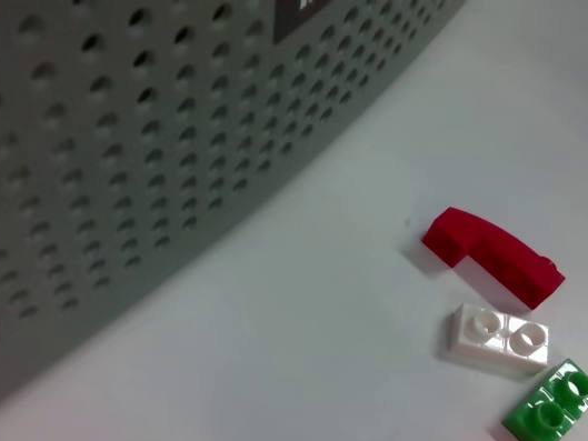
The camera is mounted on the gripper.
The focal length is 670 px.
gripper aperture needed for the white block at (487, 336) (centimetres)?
Around 2 cm

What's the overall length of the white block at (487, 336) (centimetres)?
Around 3 cm

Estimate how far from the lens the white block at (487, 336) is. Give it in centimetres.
Around 23 cm

